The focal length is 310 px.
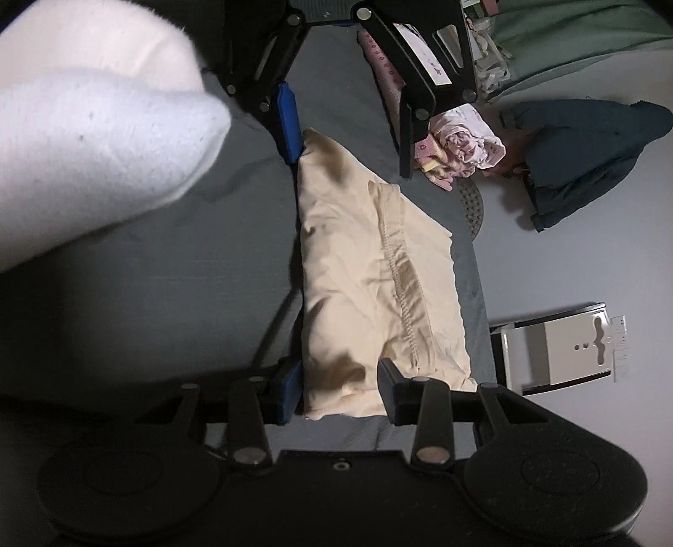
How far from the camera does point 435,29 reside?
0.289ft

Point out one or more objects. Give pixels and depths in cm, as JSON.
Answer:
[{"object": "hanging dark jacket", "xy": [589, 156], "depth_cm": 93.2}, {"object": "chair", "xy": [560, 349], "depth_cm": 122.8}]

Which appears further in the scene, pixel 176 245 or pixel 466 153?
pixel 466 153

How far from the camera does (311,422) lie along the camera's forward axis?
15.8cm

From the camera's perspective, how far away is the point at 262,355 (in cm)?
14.4

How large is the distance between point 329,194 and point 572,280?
1.579 m

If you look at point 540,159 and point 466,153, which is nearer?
point 466,153

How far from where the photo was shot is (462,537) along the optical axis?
0.034m

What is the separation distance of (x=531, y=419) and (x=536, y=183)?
1.387m

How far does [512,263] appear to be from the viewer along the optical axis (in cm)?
145.7

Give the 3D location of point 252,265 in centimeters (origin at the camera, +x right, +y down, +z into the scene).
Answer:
(-4.5, -1.3, 15.1)

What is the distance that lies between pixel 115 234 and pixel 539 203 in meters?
1.551

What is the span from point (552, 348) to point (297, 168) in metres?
1.524

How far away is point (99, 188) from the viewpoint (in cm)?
5.8

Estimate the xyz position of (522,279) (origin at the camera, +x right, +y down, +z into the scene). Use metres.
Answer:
(0.929, -0.068, 1.426)

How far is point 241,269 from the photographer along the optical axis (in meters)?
0.146

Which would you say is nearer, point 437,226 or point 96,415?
point 96,415

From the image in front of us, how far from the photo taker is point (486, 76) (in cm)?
97.3
